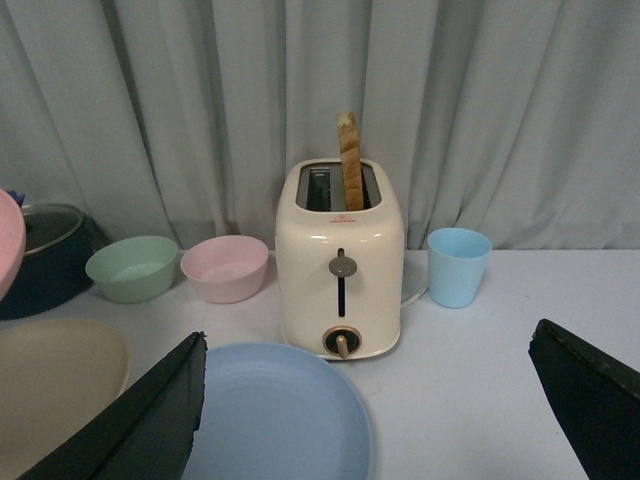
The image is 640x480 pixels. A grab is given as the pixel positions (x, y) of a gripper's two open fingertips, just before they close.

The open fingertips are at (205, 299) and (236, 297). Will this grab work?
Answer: No

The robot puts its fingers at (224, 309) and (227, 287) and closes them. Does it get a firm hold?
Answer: Yes

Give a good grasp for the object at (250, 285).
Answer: [[176, 283], [204, 278]]

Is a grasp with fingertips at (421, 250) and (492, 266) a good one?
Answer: Yes

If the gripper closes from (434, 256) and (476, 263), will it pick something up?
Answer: No

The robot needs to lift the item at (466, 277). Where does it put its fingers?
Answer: [[419, 253], [492, 267]]

